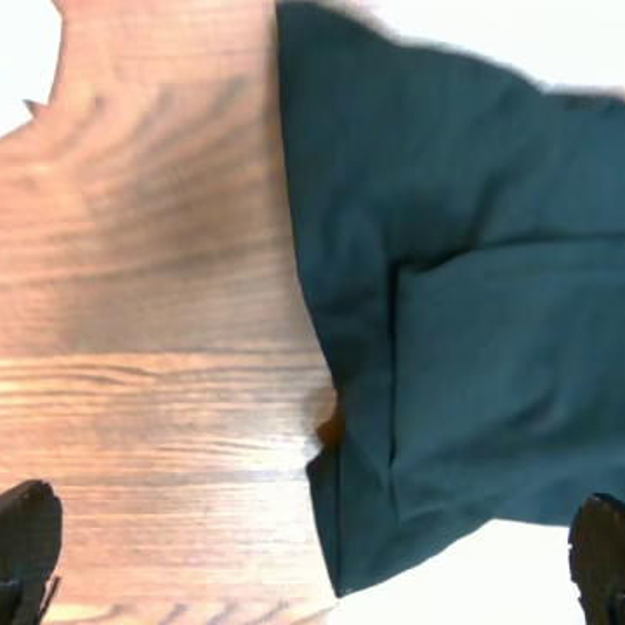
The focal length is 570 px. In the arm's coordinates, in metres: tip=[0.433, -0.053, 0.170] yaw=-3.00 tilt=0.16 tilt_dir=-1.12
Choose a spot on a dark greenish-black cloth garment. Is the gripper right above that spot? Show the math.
Dark greenish-black cloth garment: at (585, 259)
Where the gripper would land: (337, 274)
Error right in the picture: about 0.112 m
Error up in the picture: about 0.010 m
Picture right, in the arm's axes = (cos(yaw), sin(yaw)) = (cos(-3.00), sin(-3.00)) = (-0.990, -0.141)
Picture up, in the arm's axes = (-sin(yaw), cos(yaw)) = (0.141, -0.990)
Move = error right * picture right + error up * picture up = 0.112 * (-0.990, -0.141) + 0.010 * (0.141, -0.990) = (-0.109, -0.026) m
Target = tip + move = (0.433, -0.053) + (-0.109, -0.026) = (0.324, -0.079) m
Length of the move = sqrt((-0.109)^2 + (-0.026)^2) = 0.112 m
Lined up (within 0.02 m)? 0.112 >= 0.02, so no
